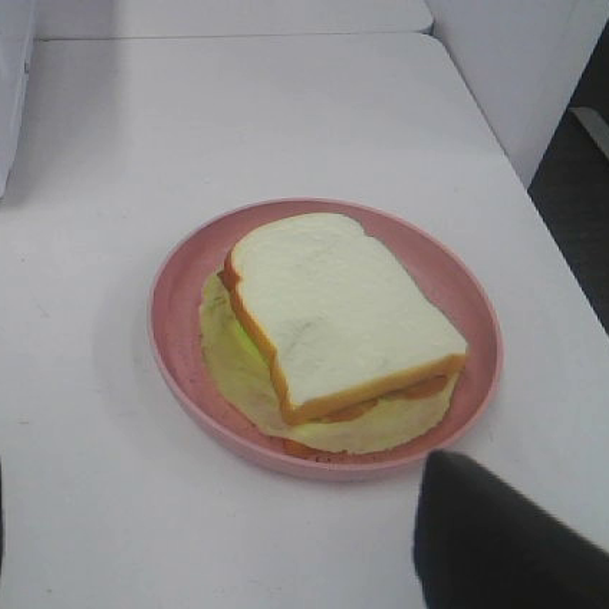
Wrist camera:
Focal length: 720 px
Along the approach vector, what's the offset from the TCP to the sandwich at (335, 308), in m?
0.282 meters.

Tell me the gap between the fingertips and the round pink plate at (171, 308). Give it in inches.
12.9 inches.

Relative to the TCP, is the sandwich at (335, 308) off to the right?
Yes.

